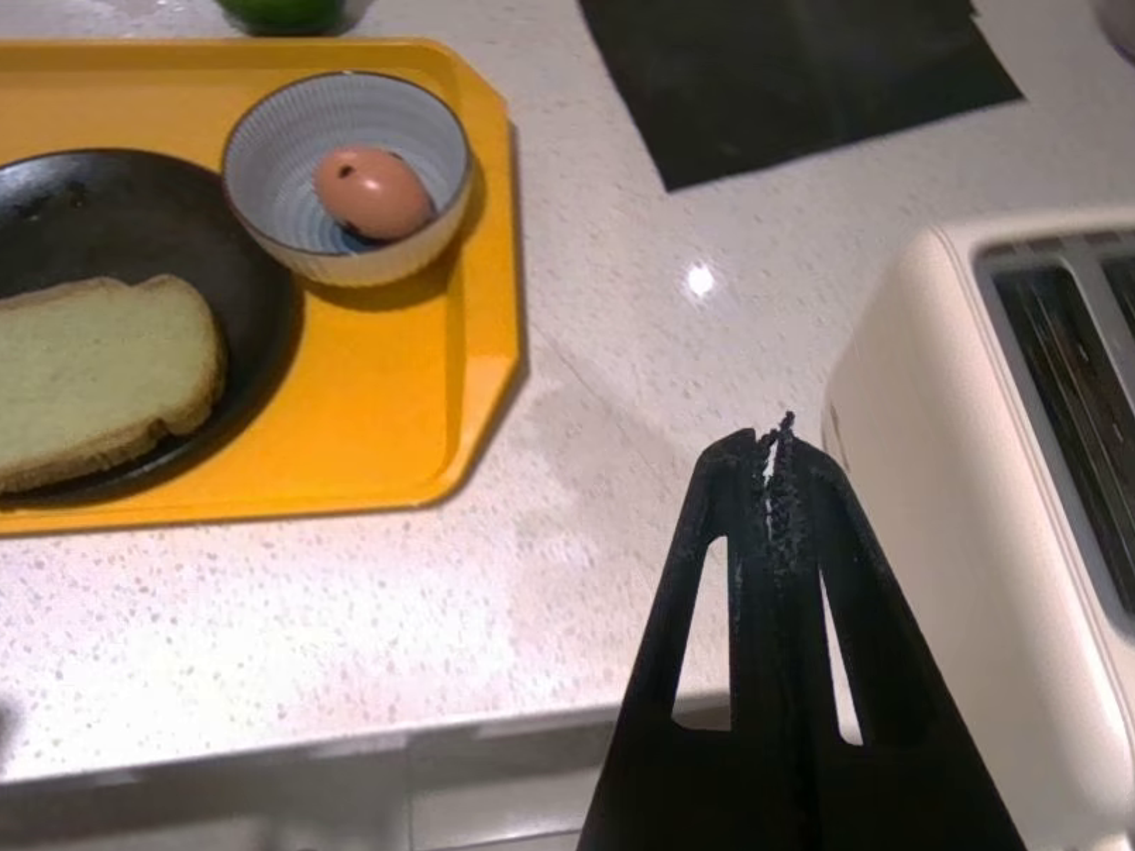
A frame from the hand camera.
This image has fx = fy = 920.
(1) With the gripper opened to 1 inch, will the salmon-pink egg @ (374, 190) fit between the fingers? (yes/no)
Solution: No
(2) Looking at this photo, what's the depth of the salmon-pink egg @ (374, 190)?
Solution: I'd estimate 17.3 inches.
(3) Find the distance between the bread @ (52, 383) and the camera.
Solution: Close to 16.1 inches.
